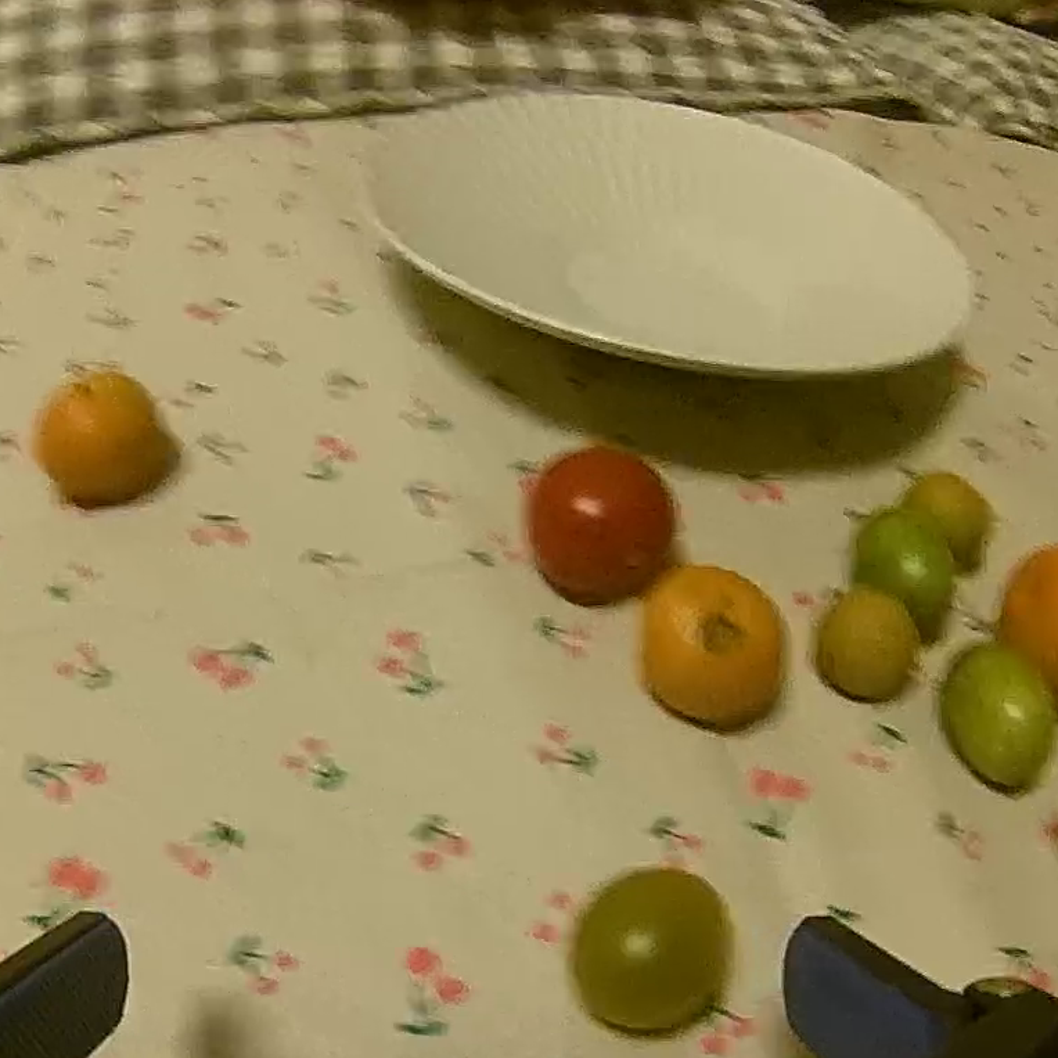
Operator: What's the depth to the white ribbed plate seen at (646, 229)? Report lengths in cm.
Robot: 36.8 cm.
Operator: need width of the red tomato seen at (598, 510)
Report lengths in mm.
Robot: 35 mm.
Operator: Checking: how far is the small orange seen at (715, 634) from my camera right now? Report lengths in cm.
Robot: 21.4 cm.
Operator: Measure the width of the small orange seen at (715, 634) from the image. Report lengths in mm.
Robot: 32 mm.
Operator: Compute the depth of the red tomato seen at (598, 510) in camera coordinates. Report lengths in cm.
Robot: 23.5 cm.
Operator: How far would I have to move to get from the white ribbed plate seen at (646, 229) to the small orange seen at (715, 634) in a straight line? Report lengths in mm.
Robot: 225 mm.
